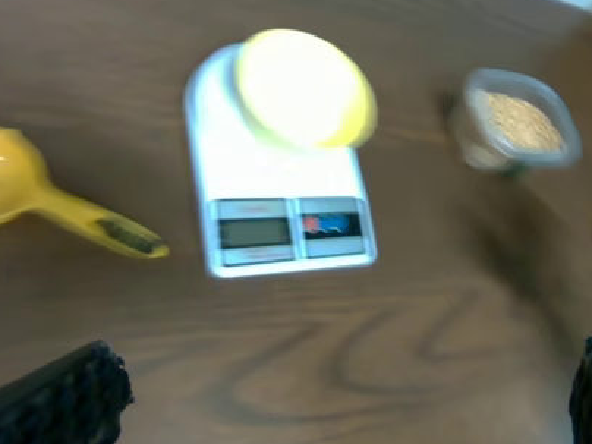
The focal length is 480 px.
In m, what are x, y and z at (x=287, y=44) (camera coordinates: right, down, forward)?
(-0.006, -0.153, 0.410)

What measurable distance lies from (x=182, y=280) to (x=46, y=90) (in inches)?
7.31

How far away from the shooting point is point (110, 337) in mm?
344

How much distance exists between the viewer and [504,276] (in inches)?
20.34

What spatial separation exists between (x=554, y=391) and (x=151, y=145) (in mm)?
468

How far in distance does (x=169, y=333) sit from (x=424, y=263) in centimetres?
25.4

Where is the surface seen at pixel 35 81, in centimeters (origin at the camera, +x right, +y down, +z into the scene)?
(-20.2, -11.1, 39.4)

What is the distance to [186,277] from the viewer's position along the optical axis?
38.0 centimetres

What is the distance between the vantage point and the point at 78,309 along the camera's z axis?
1.125 ft

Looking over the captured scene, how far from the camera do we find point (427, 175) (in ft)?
1.734

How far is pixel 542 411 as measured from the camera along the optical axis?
464 mm

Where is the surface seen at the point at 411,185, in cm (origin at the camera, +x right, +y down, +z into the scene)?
(12.7, -4.0, 51.3)

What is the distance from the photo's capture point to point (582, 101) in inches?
29.67

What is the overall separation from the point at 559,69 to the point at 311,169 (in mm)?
588

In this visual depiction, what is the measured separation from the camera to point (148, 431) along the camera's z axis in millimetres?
331

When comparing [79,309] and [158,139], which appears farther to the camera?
[158,139]

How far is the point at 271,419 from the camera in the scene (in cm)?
36.3

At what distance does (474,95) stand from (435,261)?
19.4cm

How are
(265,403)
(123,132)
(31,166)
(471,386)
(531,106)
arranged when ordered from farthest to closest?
(531,106), (471,386), (123,132), (265,403), (31,166)

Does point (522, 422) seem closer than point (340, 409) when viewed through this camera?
No

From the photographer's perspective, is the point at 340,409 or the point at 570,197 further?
the point at 570,197

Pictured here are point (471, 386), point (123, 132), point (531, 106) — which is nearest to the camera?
point (123, 132)

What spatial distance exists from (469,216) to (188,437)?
1.205 feet
